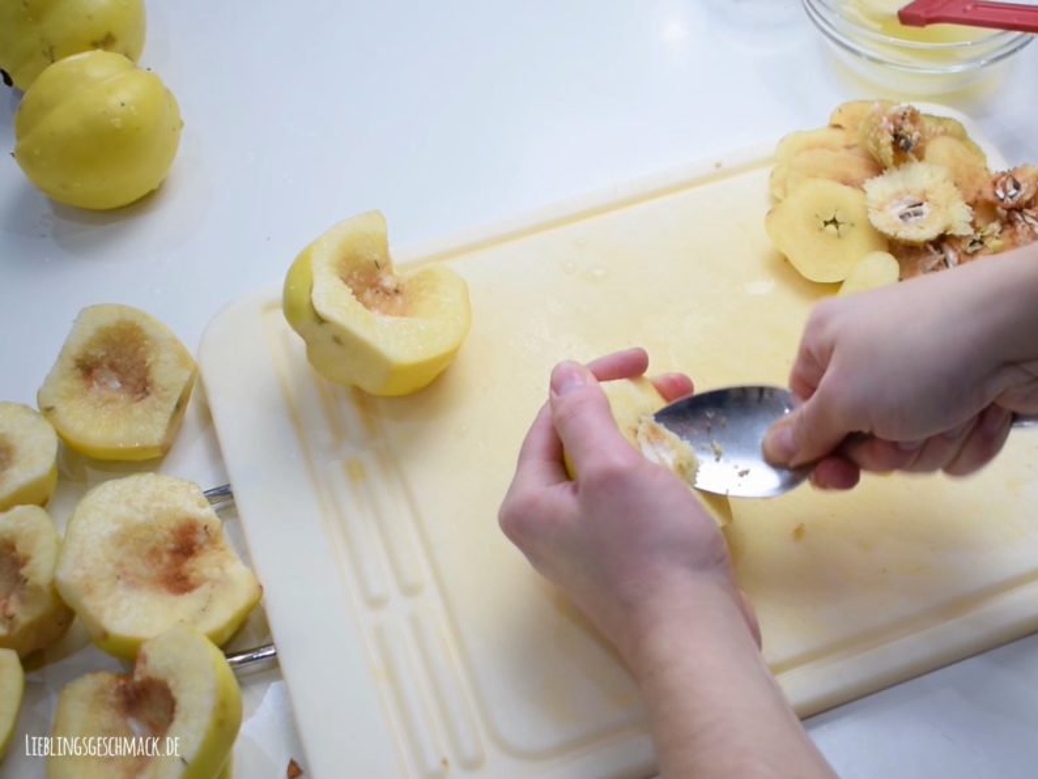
Prompt: From this vantage point, how far off is the metal spoon seen at <758, 408> in millimeters? A rough figure will do. Write numbers in words.
Response: Five hundred thirty-four millimetres

Prompt: Find the depth of the white plastic cutting board seen at <471, 600>. I need it in millimeters. A rough figure will do. Write numbers in words.
Response: Five hundred twenty-eight millimetres

Prompt: How far from the camera would you say the whole quince fruit seen at <97, 131> is in millimeters? A rough figure will do. Write numbers in words.
Response: Six hundred millimetres

Prompt: How far back from the lens is the spot at pixel <133, 89> in millimeters? A rough figure will do. Write numbers in words.
Response: Six hundred five millimetres

Prompt: which is nearer, the spot at pixel <473, 140> or the spot at pixel <435, 539>
Response: The spot at pixel <435, 539>

Prompt: Along the viewing direction, how far away is the spot at pixel <849, 561> in millimeters? A rough figure will do. Write numbers in words.
Response: Five hundred thirty-seven millimetres

